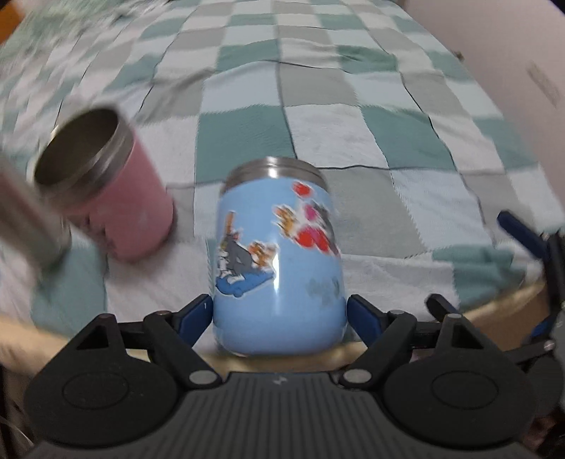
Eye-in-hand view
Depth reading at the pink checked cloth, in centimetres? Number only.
Not in frame
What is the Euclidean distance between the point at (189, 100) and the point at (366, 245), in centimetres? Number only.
27.1
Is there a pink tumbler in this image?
Yes
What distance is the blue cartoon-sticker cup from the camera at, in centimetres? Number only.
12.4
